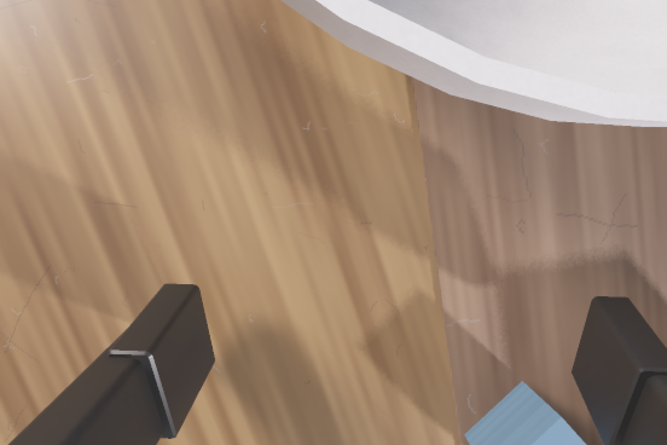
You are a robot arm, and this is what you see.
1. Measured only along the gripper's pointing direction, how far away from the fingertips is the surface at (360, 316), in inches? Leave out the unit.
0.6
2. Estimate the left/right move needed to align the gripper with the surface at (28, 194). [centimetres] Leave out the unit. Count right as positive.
-9.2
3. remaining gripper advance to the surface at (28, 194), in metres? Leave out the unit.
0.016
